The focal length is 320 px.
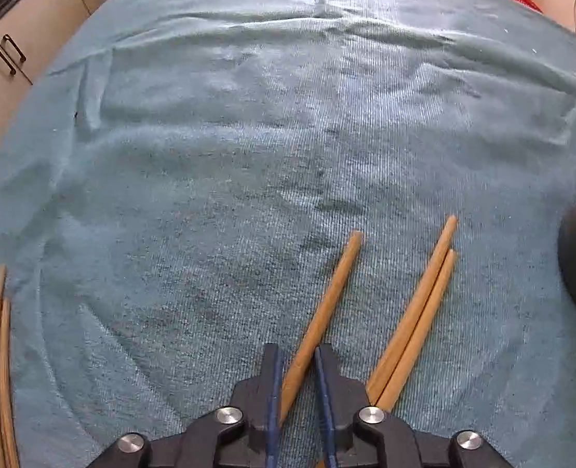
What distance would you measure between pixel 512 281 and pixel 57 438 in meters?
0.244

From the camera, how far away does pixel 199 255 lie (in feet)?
0.454

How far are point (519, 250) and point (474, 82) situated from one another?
0.396ft

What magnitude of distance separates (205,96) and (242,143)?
4.9 centimetres

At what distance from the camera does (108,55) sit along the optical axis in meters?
0.215

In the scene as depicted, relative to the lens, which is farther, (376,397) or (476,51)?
(476,51)

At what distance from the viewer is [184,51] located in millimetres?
200

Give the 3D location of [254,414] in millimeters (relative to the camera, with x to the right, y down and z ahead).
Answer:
(-9, 49, 77)

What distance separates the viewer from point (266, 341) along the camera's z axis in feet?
0.403

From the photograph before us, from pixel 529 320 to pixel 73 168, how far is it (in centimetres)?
27.0

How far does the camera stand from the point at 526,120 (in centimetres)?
16.0

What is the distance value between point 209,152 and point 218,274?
2.60 inches

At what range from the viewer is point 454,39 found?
0.633 feet

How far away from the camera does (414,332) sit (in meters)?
0.115

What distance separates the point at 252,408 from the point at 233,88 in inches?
6.72

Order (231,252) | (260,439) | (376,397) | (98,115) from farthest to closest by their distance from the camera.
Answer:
(98,115) > (231,252) > (376,397) > (260,439)

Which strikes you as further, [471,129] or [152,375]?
[471,129]

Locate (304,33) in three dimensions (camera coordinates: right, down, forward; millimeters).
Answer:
(11, -145, 197)

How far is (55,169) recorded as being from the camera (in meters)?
0.169

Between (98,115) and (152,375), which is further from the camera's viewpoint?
(98,115)

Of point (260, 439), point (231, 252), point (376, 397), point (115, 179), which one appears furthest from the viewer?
point (115, 179)

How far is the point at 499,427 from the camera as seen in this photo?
0.325 ft

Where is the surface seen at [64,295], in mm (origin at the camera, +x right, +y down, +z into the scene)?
(-118, 29, 136)
